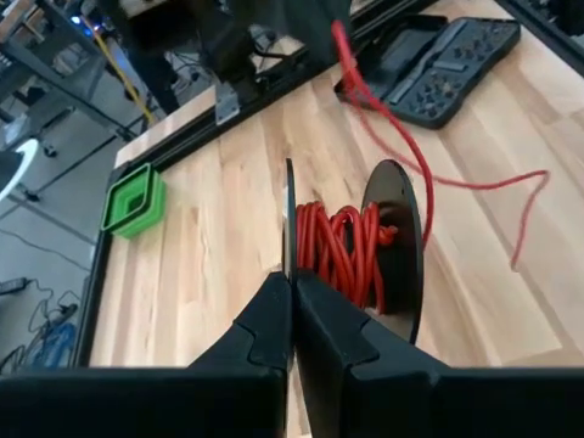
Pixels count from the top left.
Query: camera to the dark tool case at pixel (438, 61) longer than camera to point (498, 225)?
[A] No [B] Yes
Result: [B] Yes
Query: camera to point (40, 121) longer than camera to point (235, 213)?
[A] Yes [B] No
Result: [A] Yes
Query: camera to point (499, 287) longer than camera to point (208, 161)?
[A] No [B] Yes
Result: [A] No
Query: camera to point (208, 252) longer than camera to point (499, 254)?
[A] Yes [B] No
Result: [A] Yes
